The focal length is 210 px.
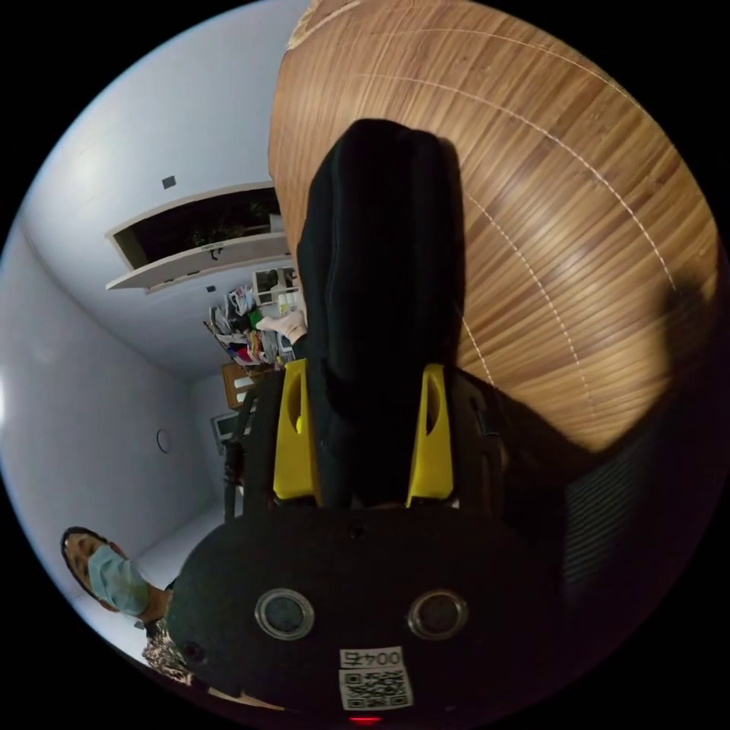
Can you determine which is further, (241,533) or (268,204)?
(268,204)

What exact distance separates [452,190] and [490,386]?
0.397 feet

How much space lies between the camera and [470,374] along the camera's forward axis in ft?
0.43

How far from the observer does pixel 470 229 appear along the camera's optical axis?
0.314 ft

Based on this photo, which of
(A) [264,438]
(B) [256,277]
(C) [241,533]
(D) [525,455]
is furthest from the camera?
(B) [256,277]

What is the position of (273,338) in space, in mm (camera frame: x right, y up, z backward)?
(-1125, 397, -2388)

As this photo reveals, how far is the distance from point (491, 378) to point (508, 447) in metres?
0.05

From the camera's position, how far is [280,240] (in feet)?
4.79

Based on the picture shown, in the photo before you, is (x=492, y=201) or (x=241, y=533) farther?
(x=492, y=201)

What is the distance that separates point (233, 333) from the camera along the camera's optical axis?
7.769 feet

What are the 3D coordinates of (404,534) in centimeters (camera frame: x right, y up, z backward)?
(0.9, -4.1, -4.4)

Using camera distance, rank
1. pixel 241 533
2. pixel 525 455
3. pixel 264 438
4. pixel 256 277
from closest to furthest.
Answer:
pixel 241 533, pixel 264 438, pixel 525 455, pixel 256 277

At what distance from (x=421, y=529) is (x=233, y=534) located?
2.03 inches

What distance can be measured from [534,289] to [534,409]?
0.203ft

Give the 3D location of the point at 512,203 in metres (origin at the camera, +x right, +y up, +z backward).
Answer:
(0.070, 0.081, -0.068)

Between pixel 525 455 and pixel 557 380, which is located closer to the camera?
pixel 557 380

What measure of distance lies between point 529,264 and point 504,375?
6.1 centimetres

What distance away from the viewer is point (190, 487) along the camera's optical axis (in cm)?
289.0

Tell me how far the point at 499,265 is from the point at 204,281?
9.215 feet

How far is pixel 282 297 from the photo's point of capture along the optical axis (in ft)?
7.15

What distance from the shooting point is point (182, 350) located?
2.89m

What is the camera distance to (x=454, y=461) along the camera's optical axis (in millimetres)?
68

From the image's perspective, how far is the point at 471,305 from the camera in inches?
4.52
